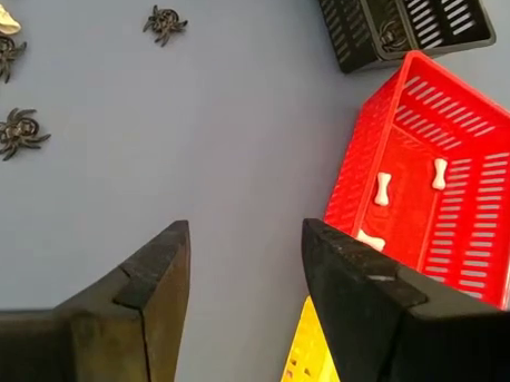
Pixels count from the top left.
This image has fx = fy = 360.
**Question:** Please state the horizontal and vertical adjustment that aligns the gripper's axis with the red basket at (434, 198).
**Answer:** 166 millimetres to the right; 58 millimetres down.

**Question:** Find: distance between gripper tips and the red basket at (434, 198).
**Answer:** 242 millimetres.

